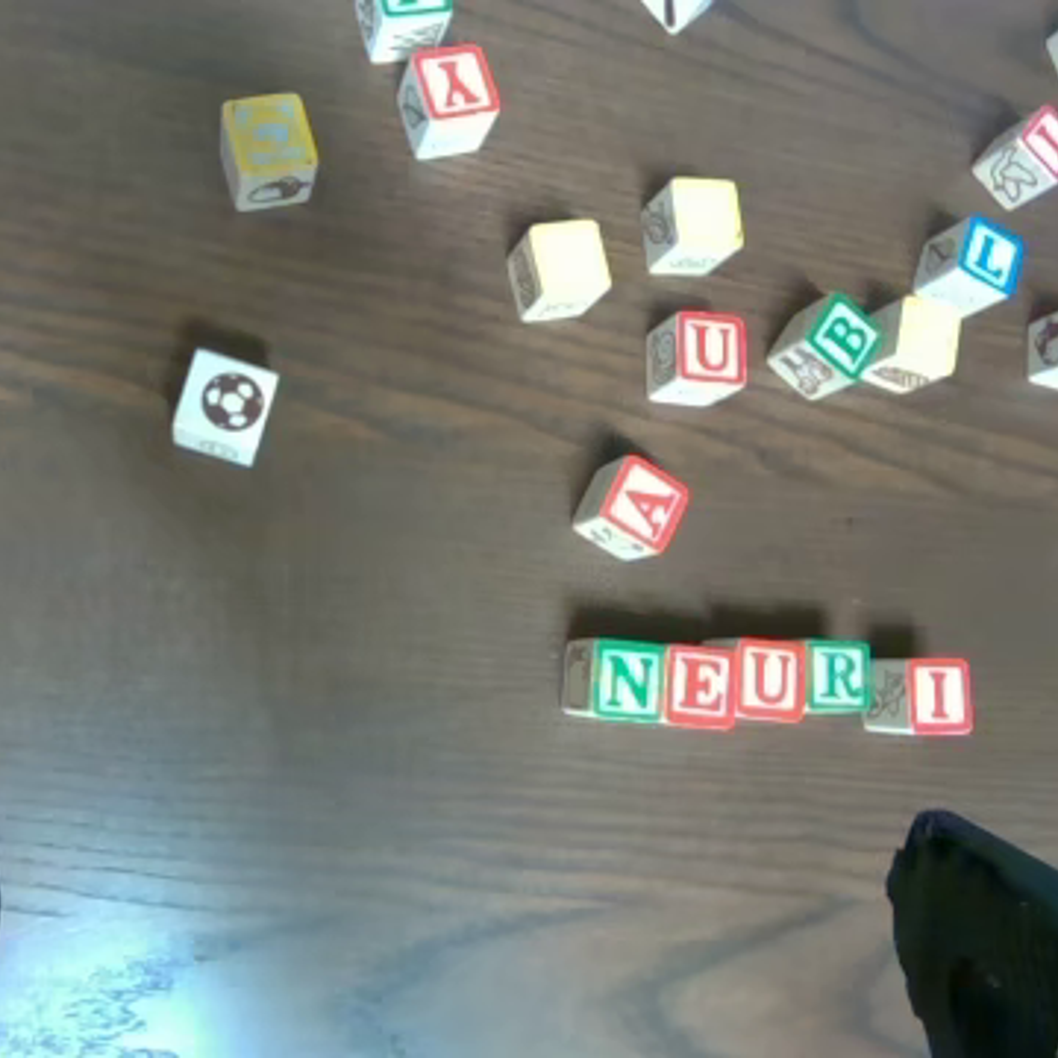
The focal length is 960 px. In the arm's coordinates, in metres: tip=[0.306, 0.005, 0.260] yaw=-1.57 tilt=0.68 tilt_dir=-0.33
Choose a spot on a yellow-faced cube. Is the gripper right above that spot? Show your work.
Yellow-faced cube: pixel (268, 148)
Going straight down, the gripper lands at: (244, 747)
Gap right in the image ≈ -0.003 m
Gap up in the image ≈ 0.219 m
Image right, in the arm's axes = (cos(yaw), sin(yaw)) = (cos(-1.57), sin(-1.57)) = (0.001, -1.000)
Image up, in the arm's axes = (-sin(yaw), cos(yaw)) = (1.000, 0.001)
Move = gap right × image right + gap up × image up = -0.003 × (0.001, -1.000) + 0.219 × (1.000, 0.001) = (0.219, 0.003) m
New position = tip + move = (0.306, 0.005) + (0.219, 0.003) = (0.525, 0.008) m
Distance to move = √(0.219² + 0.003²) = 0.219 m
Lined up (within 0.02 m)? 0.219 ≥ 0.02, so no
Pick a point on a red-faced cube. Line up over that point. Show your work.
Red-faced cube: pixel (700, 339)
Going straight down, the gripper lands at: (244, 747)
Gap right in the image ≈ 0.173 m
Gap up in the image ≈ 0.163 m
Image right, in the arm's axes = (cos(yaw), sin(yaw)) = (cos(-1.57), sin(-1.57)) = (0.001, -1.000)
Image up, in the arm's axes = (-sin(yaw), cos(yaw)) = (1.000, 0.001)
Move = gap right × image right + gap up × image up = 0.173 × (0.001, -1.000) + 0.163 × (1.000, 0.001) = (0.163, -0.173) m
New position = tip + move = (0.306, 0.005) + (0.163, -0.173) = (0.469, -0.168) m
Distance to move = √(0.163² + (-0.173)²) = 0.238 m
Lined up before moving (within 0.02 m)? 0.238 ≥ 0.02, so no
